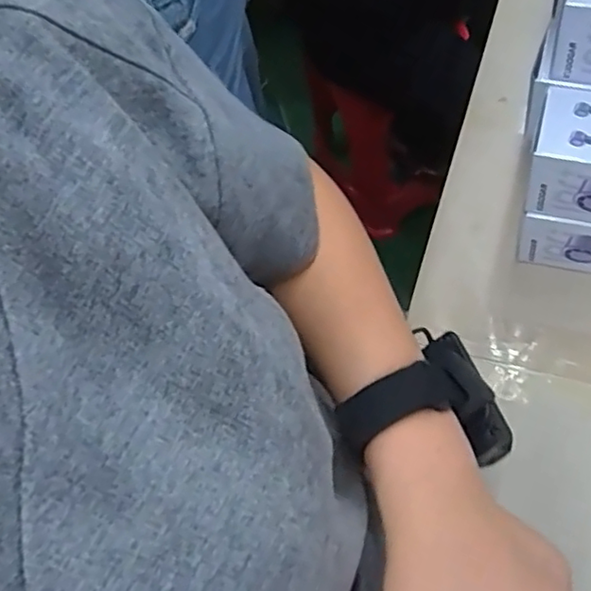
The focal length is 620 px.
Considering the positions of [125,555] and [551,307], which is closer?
[125,555]

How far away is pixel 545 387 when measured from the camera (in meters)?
0.48

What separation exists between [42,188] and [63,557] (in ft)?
0.29

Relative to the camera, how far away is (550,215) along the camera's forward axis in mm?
447

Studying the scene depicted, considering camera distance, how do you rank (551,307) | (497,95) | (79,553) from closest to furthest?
(79,553), (551,307), (497,95)

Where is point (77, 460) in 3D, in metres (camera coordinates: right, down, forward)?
(-0.050, 0.038, 0.173)

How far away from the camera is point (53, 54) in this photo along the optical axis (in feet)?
0.59

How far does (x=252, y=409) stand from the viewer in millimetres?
194

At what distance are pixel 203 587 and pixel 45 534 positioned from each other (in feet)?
0.14

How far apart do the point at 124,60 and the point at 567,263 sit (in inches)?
16.13

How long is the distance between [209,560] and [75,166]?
110 mm

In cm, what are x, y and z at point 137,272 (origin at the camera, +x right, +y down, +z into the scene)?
(-4.1, -0.8, 18.3)

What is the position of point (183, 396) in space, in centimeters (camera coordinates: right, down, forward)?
(-2.8, 2.6, 18.5)

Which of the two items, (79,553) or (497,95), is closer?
(79,553)

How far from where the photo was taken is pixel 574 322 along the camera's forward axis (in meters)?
0.48

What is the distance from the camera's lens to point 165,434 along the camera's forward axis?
183 millimetres

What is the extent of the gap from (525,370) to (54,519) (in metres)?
0.39

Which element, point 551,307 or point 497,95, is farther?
point 497,95

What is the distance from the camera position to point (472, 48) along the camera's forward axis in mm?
1045

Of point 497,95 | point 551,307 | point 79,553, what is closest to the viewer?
point 79,553

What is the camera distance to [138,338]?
18.3 cm

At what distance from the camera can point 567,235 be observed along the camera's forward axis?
46.1 centimetres
